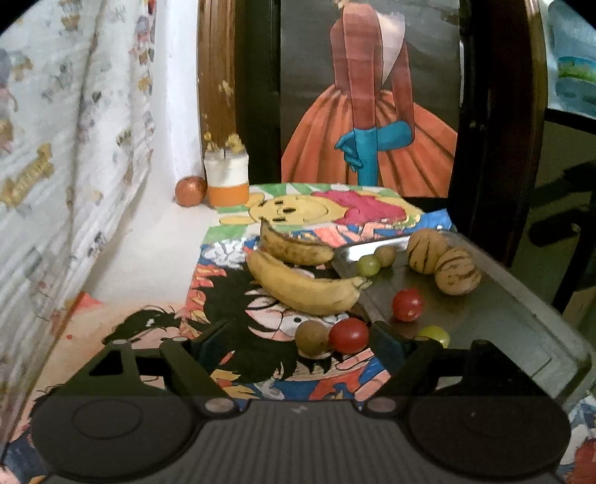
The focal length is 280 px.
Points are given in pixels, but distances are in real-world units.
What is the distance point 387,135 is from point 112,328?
83.3 centimetres

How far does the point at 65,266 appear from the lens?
0.19 metres

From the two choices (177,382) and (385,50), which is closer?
(177,382)

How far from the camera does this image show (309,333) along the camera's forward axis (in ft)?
0.67

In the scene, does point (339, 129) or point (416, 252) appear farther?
point (339, 129)

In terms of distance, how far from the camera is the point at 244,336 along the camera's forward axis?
22.4 cm

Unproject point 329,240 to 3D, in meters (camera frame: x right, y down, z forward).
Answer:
(0.040, -0.024, 0.368)

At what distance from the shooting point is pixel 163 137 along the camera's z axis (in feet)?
1.52

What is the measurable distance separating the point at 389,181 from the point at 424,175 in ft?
0.45

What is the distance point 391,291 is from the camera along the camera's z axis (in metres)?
0.28

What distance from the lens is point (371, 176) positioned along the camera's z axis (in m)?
0.82

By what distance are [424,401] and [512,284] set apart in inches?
11.77

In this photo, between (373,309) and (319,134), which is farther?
(319,134)

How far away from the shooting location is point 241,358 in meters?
0.20

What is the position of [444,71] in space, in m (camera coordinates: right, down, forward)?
(0.472, -0.610, 0.656)

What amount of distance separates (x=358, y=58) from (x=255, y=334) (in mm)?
787

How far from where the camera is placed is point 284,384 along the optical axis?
0.597ft

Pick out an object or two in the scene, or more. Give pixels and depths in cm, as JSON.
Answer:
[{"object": "cartoon mat", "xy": [231, 298], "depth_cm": 27.0}, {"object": "metal tray", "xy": [529, 324], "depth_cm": 21.2}, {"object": "reddish round fruit", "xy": [190, 191], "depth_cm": 49.1}, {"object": "red tomato", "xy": [348, 335], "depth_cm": 20.1}, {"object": "small brown fruit", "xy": [386, 255], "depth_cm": 31.0}, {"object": "brown round fruit", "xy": [312, 337], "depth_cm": 20.1}]
